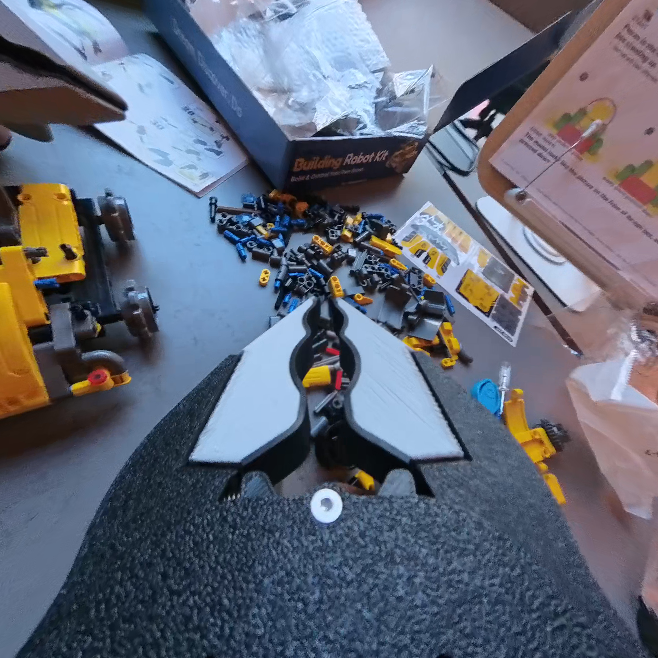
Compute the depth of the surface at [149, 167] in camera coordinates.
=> Maybe 10.2 inches.
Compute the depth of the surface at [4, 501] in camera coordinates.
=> Maybe 5.3 inches.
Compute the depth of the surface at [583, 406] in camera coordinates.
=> Maybe 10.2 inches.
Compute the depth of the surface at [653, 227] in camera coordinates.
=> Maybe 11.7 inches.
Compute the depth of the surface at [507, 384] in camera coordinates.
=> Maybe 10.8 inches.
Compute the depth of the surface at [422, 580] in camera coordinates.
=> Maybe 1.7 inches.
